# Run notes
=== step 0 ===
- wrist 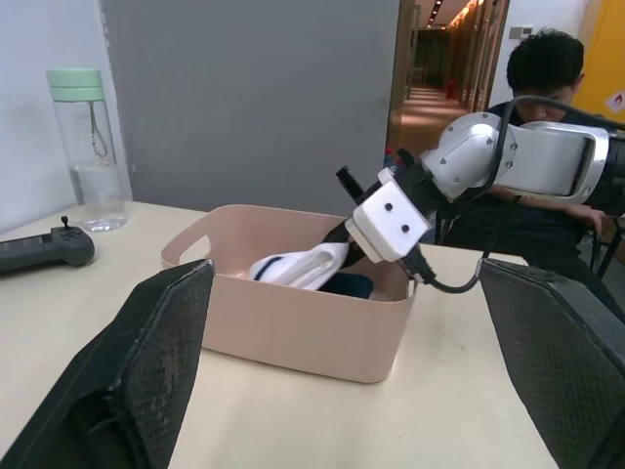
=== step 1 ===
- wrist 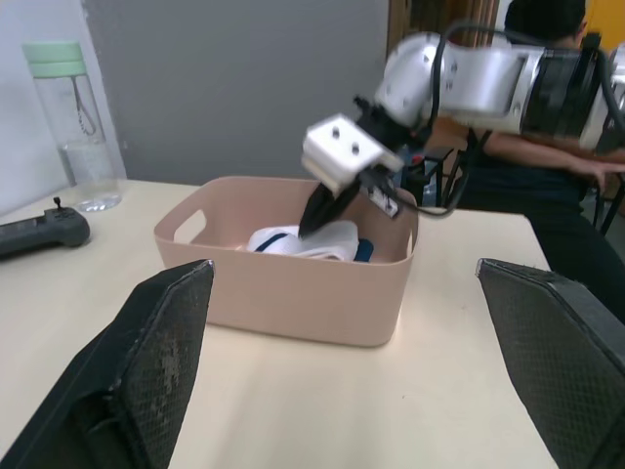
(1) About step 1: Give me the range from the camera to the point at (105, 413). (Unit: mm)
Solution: From where the picture was taken, the point at (105, 413) is about 56 millimeters away.
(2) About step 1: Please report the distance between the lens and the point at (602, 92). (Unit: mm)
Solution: The camera is separated from the point at (602, 92) by 260 millimeters.
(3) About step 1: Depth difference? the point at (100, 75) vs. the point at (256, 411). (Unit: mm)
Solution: Seen from the camera, the point at (100, 75) lies further off than the point at (256, 411) by about 506 millimeters.
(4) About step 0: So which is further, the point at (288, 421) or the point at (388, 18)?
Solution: Comparing the point at (388, 18) and the point at (288, 421), the more distant object is the point at (388, 18).
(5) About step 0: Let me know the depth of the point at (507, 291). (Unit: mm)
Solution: The point at (507, 291) sits 90 millimeters from the camera.
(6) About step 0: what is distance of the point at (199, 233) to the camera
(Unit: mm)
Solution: Measured from the camera, the point at (199, 233) is 451 millimeters away.
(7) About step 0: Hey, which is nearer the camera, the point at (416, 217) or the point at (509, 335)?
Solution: Of the point at (416, 217) and the point at (509, 335), the one in front from the camera's view is the point at (509, 335).
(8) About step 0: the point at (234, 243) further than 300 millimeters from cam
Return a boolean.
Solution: true
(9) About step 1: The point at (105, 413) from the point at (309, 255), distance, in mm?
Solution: The distance from the point at (105, 413) to the point at (309, 255) is 314 millimeters.
